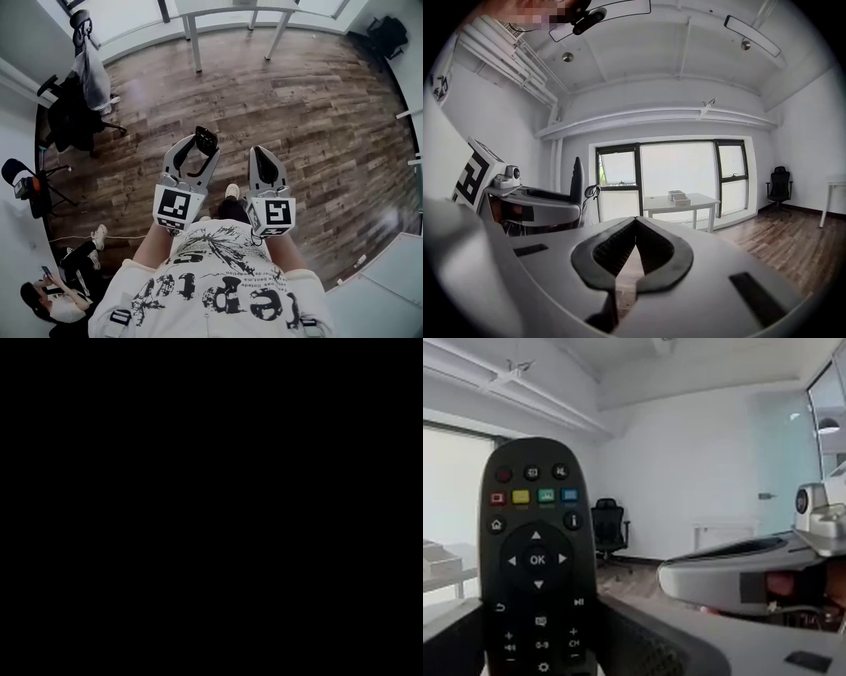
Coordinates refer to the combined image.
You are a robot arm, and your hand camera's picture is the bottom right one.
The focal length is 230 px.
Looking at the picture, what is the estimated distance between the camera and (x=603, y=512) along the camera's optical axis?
3.49 metres

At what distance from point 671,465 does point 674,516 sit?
71.7 cm

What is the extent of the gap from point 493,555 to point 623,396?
12.987ft

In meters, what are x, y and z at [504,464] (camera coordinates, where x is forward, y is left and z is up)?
(0.082, 0.051, 0.018)

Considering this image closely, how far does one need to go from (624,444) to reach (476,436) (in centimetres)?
230.6

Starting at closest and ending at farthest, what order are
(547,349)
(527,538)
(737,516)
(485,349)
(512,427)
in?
(527,538)
(485,349)
(512,427)
(547,349)
(737,516)

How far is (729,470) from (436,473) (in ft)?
11.31

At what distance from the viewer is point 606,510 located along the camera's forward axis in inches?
137.36

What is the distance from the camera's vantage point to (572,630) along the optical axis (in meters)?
0.09

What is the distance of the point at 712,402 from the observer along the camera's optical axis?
10.837ft

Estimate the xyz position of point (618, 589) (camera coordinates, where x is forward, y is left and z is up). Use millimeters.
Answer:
(2771, 154, -963)

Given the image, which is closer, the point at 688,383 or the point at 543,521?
the point at 543,521

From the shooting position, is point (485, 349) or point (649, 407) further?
point (649, 407)

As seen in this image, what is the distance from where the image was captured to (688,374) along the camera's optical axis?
3.36 m

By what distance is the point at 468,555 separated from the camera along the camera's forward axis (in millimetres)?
1133

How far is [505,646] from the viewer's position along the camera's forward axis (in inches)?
3.07

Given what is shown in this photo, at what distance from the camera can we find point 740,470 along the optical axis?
3264 mm
